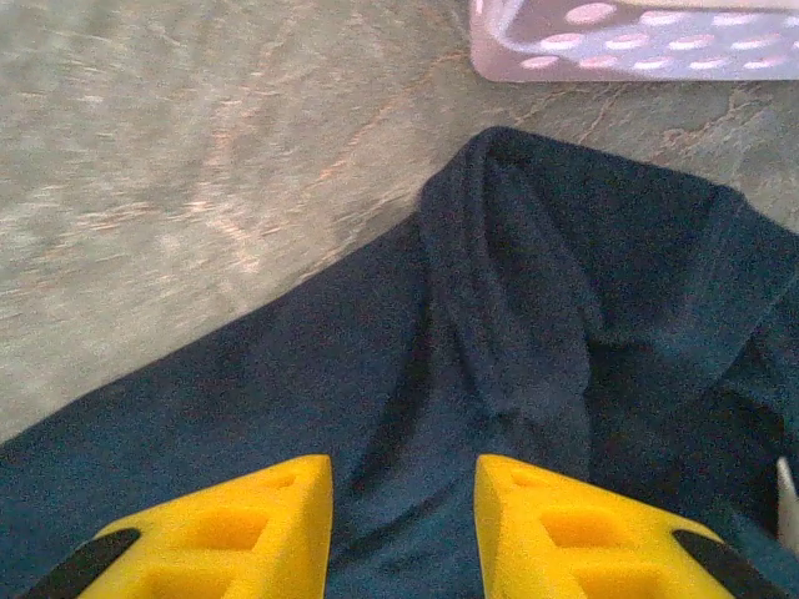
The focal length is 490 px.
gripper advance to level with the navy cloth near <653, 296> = 5.2 centimeters
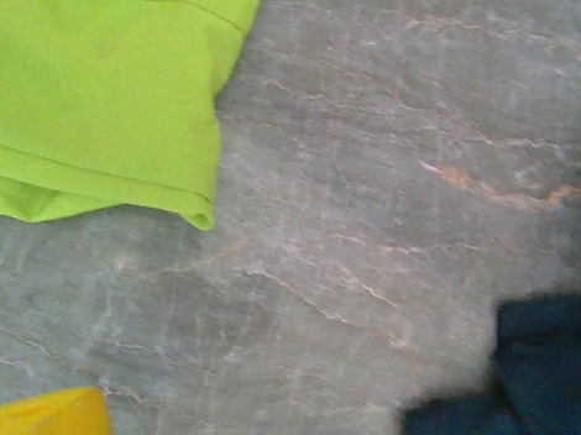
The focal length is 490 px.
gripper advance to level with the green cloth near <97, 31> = 13.2 centimeters
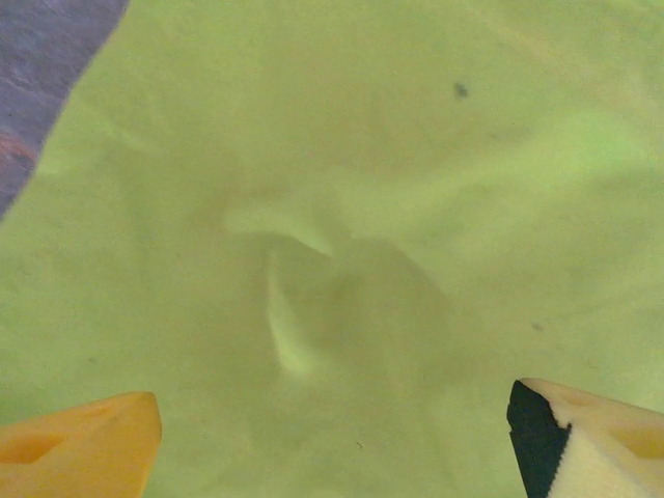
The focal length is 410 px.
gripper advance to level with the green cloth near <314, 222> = 8.0 centimeters
